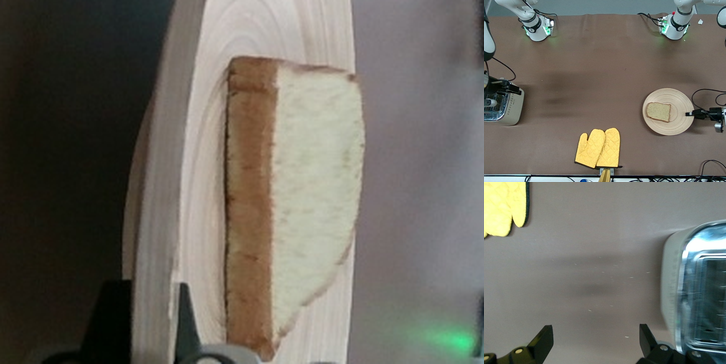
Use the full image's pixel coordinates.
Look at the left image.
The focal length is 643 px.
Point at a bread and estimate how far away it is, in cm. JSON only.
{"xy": [306, 177], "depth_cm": 25.4}
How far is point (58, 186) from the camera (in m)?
0.233
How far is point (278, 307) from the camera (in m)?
0.245
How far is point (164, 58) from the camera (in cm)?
14.0
